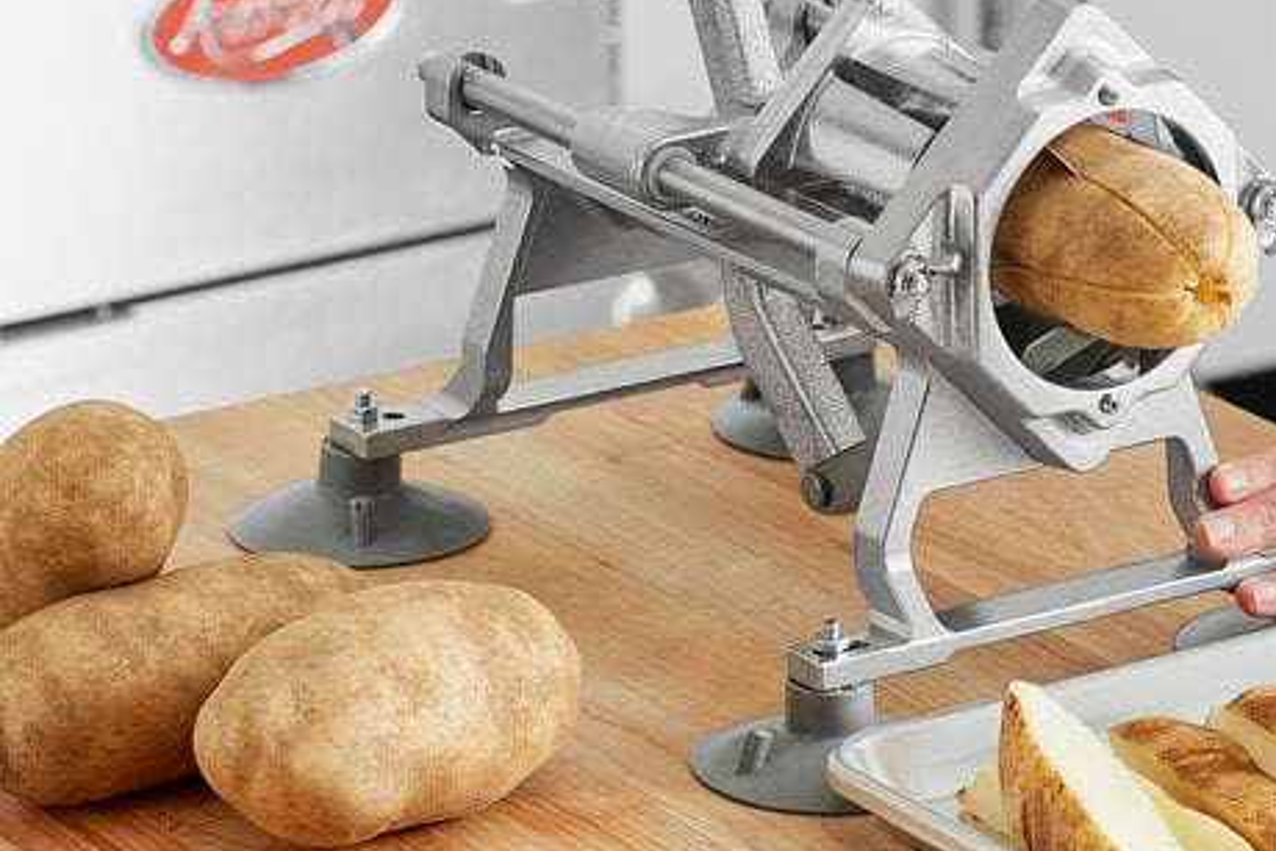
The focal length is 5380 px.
Along the camera's viewing axis, the metal suction cup foot near (359, 514) is 1.49 metres out.
Along the camera's viewing axis, the potato wedge cutter is 1.39 metres out.
Along the camera's viewing axis, the spot at pixel (628, 245) is 1.51 metres out.
Along the camera's viewing axis, the spot at pixel (381, 101) is 2.12 metres out.
